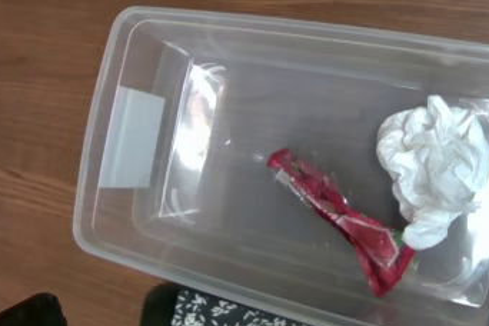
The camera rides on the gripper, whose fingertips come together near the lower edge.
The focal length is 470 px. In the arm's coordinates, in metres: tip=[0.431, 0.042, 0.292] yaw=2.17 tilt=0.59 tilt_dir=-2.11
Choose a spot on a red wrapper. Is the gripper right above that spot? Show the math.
Red wrapper: pixel (383, 255)
Spot straight below the gripper: (384, 226)
Offset right in the image: about -0.001 m
Offset up in the image: about -0.022 m
Image right, in the arm's axes = (cos(yaw), sin(yaw)) = (cos(2.17), sin(2.17)) = (-0.564, 0.826)
Image up, in the arm's axes = (-sin(yaw), cos(yaw)) = (-0.826, -0.564)
Move = offset right * image right + offset up * image up = -0.001 * (-0.564, 0.826) + (-0.022) * (-0.826, -0.564) = (0.019, 0.012) m
Target = tip + move = (0.431, 0.042) + (0.019, 0.012) = (0.450, 0.054) m
Length of the move = sqrt(0.019^2 + 0.012^2) = 0.022 m
Lined up (within 0.02 m)? 0.022 >= 0.02, so no
